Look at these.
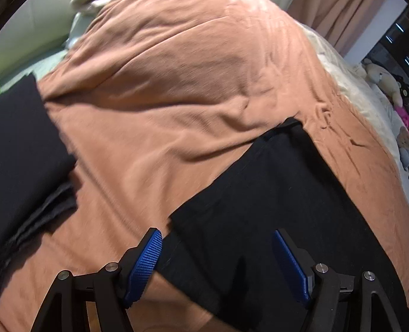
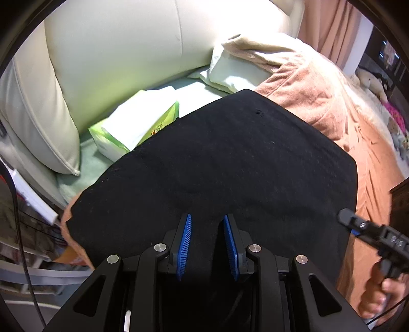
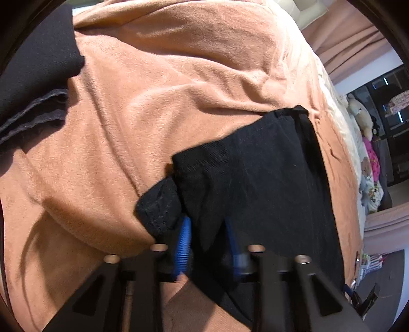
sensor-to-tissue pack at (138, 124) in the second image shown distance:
18 centimetres.
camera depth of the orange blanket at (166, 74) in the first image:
19 centimetres.
